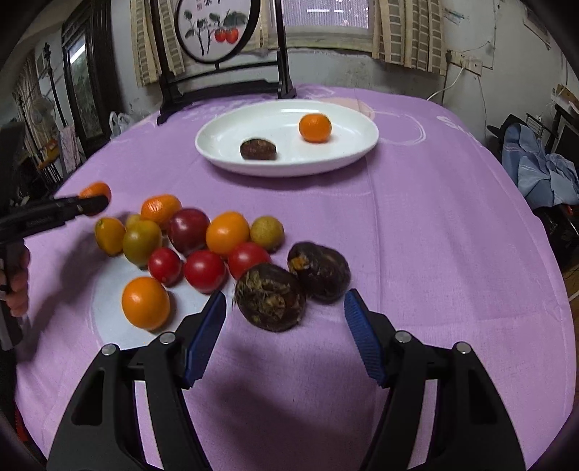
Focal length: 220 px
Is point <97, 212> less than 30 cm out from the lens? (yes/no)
Yes
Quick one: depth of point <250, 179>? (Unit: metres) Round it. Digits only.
0.24
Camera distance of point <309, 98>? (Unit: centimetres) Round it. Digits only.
45
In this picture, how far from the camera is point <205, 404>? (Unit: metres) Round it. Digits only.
0.10
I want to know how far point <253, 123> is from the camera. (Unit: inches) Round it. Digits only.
14
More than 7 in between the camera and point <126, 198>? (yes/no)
Yes
